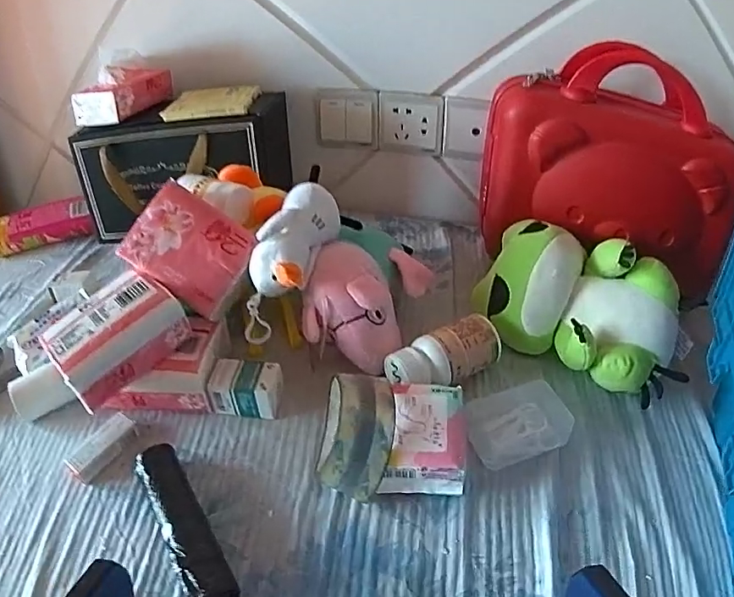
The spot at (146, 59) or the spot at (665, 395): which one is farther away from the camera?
spot at (146, 59)
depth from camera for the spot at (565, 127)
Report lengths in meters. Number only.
0.481
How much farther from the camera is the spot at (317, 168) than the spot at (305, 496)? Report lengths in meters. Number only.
0.332
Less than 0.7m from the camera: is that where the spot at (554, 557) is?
Yes
